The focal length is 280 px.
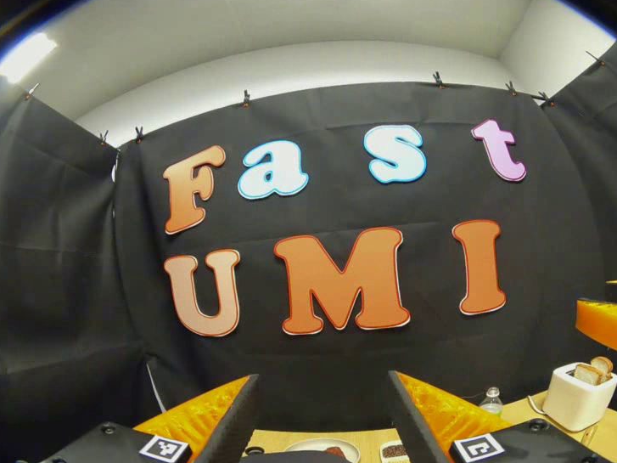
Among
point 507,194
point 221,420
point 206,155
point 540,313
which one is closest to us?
point 221,420

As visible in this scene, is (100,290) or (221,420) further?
(100,290)

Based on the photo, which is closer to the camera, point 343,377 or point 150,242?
point 343,377

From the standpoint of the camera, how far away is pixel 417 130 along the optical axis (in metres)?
0.808

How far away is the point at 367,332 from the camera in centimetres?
68.6

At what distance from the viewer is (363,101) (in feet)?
2.915

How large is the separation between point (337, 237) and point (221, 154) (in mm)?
576

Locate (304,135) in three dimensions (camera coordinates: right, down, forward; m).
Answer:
(-0.017, -0.385, 0.902)

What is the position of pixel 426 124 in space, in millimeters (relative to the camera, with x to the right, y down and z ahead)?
(397, -431, 808)

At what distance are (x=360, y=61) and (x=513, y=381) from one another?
173.0 cm

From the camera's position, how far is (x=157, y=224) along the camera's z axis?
0.961 metres

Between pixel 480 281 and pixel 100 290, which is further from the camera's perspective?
pixel 100 290

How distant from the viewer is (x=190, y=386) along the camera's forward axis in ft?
2.924

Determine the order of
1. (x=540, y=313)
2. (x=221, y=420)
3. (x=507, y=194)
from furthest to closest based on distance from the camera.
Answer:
(x=507, y=194)
(x=540, y=313)
(x=221, y=420)

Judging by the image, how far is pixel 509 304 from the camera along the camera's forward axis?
0.566 meters

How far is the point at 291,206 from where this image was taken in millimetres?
831

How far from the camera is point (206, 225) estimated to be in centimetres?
90.0

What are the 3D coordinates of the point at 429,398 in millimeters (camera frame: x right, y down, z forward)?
(58, 88, 96)

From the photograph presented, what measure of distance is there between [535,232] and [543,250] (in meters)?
0.065

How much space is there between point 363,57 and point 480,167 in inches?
41.38

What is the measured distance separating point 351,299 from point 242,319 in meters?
0.357

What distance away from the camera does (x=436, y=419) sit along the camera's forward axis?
3.01 inches

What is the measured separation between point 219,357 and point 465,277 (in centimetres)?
83.2
